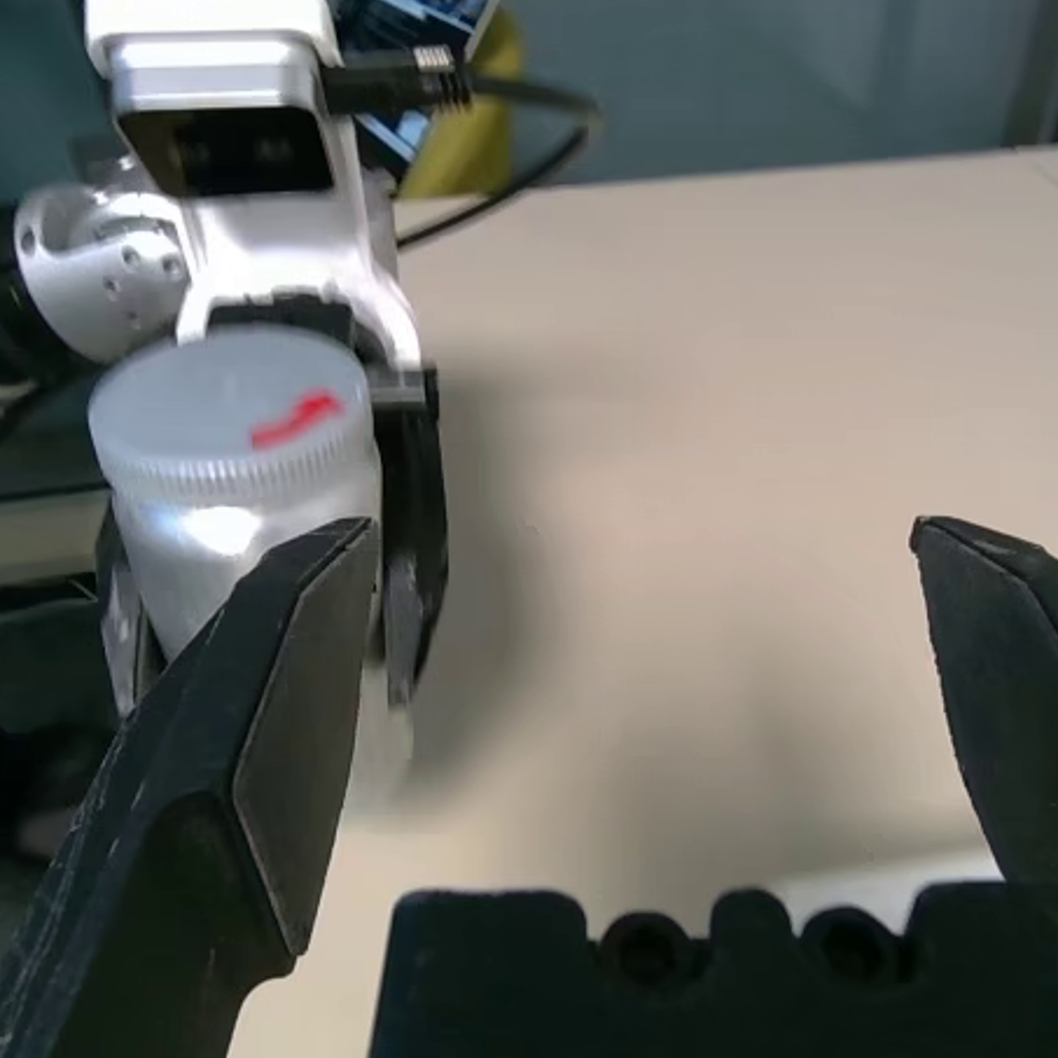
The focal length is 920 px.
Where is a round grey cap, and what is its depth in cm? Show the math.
Pixel: (248, 414)
Endpoints: (89, 414), (370, 414)
Size in pixels = 370 - 89 = 281 px
True size ≈ 5.5 cm
Depth = focal length * true size / size in pixels = 920 * 5.5 / 281 = 18.0 cm
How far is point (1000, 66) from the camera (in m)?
1.378
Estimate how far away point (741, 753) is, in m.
0.314
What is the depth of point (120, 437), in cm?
17.5
